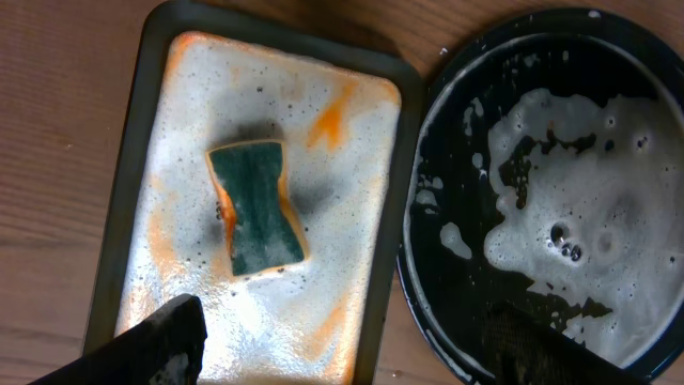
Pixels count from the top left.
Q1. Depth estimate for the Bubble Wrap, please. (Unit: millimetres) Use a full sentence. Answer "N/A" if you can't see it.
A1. N/A

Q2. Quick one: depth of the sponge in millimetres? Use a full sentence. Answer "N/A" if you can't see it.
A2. In this image, the depth of the sponge is roughly 235 mm.

